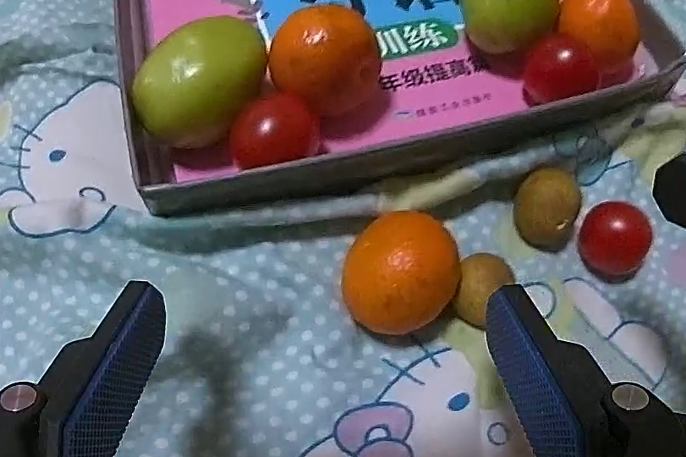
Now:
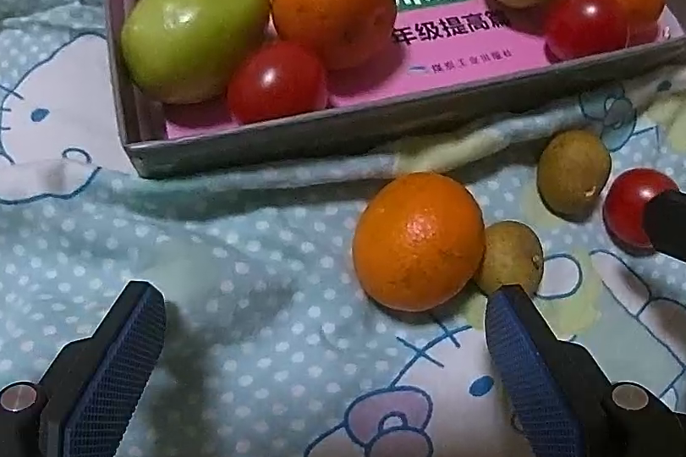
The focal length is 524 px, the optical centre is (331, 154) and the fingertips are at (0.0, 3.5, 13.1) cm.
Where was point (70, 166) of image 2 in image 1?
[88, 204]
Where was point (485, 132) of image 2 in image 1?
[463, 172]
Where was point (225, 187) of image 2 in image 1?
[226, 224]
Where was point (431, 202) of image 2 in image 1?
[410, 237]
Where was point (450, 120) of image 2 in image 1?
[430, 162]
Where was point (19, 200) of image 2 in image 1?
[42, 234]
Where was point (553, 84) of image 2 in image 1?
[528, 126]
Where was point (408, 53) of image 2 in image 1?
[394, 99]
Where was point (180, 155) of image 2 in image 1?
[187, 196]
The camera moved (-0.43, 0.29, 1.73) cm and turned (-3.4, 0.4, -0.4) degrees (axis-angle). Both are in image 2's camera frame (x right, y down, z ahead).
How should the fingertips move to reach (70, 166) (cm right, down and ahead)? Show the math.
Same point in image 1: (88, 204)
Lens distortion: too large to triangulate
Depth by eye ≈ 13.3 cm
Right of the camera ≈ -7.3 cm
Down from the camera ≈ 0.3 cm
Offset = (right, down, depth) - fingertips = (-7.3, 0.3, 13.3) - (0.0, 3.5, 13.1) = (-7.3, -3.2, 0.2) cm
Between the fingers? no
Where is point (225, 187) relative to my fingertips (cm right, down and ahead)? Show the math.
Same point in image 1: (226, 224)
Lens distortion: small
Corrected for the turn = (226, 224) rotated by (3.4, -0.4, 0.4) degrees = (222, 192)
Disparity in y = 192 - 187 = 5 px, too small to triangulate
Depth by eye ≈ 14.0 cm
Right of the camera = (x - centre x) × depth / focal length = (225 - 331) × 14.0 / 524 = -2.8 cm
Down from the camera = (y - centre y) × depth / focal length = (187 - 154) × 14.0 / 524 = 0.9 cm
Offset = (right, down, depth) - fingertips = (-2.8, 0.9, 14.0) - (0.0, 3.5, 13.1) = (-2.8, -2.6, 0.9) cm
Between the fingers? no
